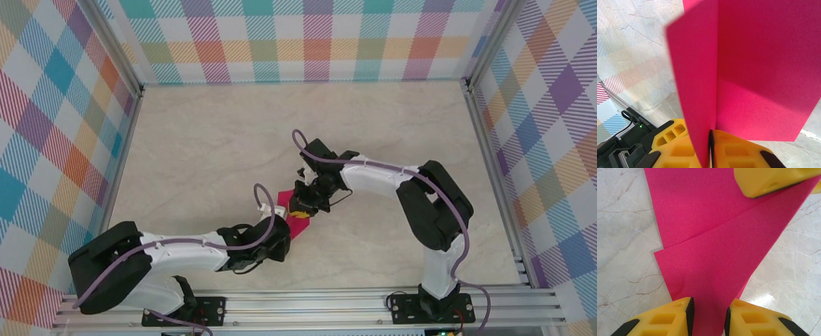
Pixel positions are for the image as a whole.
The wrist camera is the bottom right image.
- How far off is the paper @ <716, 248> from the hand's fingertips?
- That's about 3.8 cm.
